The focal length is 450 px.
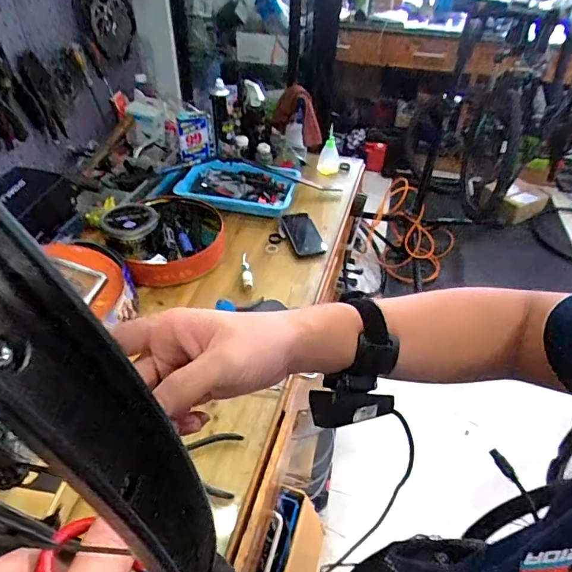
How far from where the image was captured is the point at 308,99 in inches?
50.10

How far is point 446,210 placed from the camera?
259.3cm

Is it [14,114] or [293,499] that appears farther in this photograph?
[14,114]

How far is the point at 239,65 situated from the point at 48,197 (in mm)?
701

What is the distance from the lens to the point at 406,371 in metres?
0.397

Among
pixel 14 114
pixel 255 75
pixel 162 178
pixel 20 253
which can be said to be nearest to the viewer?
pixel 20 253

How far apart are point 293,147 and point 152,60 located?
0.496 metres

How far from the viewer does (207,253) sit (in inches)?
42.40

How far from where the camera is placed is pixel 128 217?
1017 millimetres

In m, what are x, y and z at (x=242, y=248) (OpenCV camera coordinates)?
(-0.108, -0.092, 1.114)

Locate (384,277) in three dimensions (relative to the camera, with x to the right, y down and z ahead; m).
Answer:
(0.495, -0.045, 2.254)

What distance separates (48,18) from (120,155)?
363 millimetres

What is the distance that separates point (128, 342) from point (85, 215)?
951 mm

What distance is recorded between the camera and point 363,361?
36.1 cm

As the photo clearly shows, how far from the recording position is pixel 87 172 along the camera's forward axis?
4.122ft

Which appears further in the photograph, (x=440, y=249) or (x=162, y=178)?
(x=440, y=249)

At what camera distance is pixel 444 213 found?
2.574 metres

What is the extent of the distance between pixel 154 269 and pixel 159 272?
0.013 m

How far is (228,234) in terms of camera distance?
44.66 inches

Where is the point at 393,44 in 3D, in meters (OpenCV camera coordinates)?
(0.572, -1.281, 2.394)

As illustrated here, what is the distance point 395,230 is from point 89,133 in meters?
1.605

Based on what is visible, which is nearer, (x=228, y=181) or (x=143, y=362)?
(x=143, y=362)

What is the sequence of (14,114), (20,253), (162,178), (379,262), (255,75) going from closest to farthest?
(20,253) < (14,114) < (162,178) < (255,75) < (379,262)
